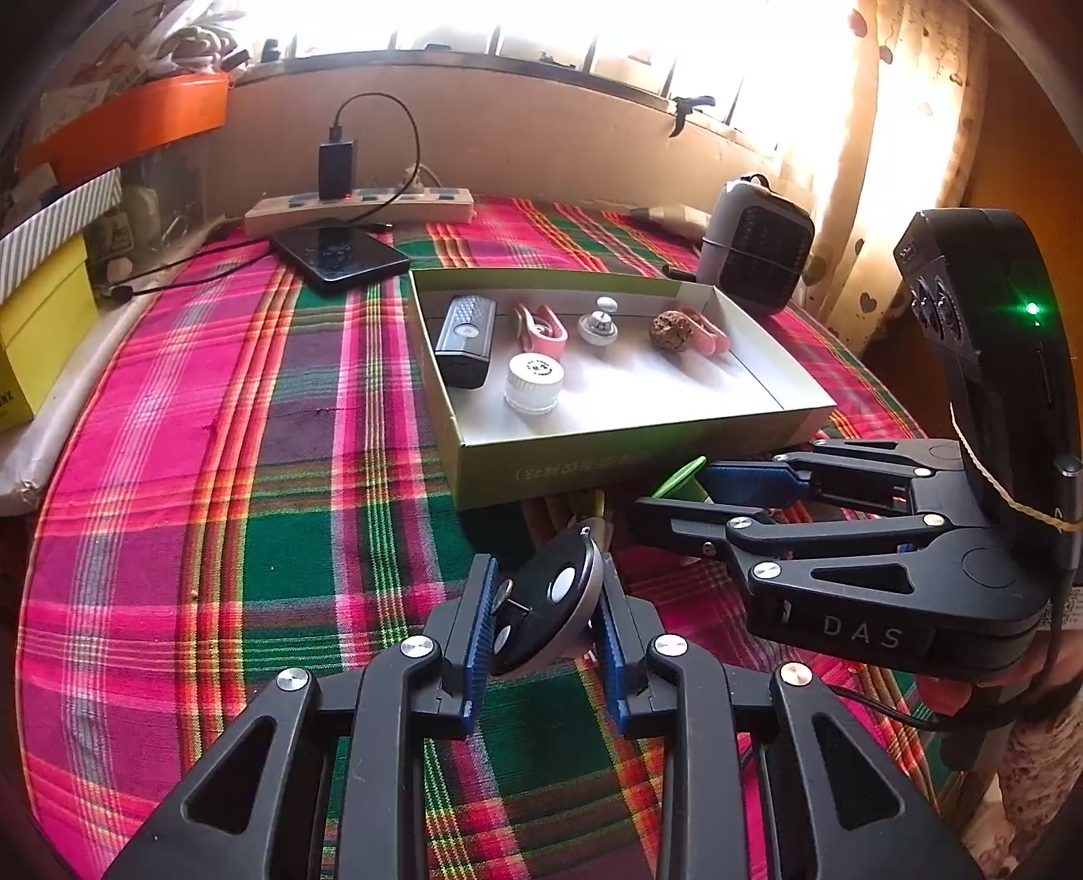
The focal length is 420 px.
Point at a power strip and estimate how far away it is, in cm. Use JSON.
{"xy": [430, 206], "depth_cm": 36.7}
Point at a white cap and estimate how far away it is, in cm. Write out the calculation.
Location: (535, 377)
Opposite edges: (506, 379), (560, 388)
Size in pixels = √((560 − 506)² + (388 − 379)²) = 55 px
Actual size ≈ 2.6 cm
Depth = focal length × actual size ÷ size in pixels = 420 × 2.6 ÷ 55 = 19.9 cm
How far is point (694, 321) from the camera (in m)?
0.29
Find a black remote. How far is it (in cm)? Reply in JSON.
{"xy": [464, 343], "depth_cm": 19.3}
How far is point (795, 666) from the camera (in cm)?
6.5
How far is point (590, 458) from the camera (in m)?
0.16
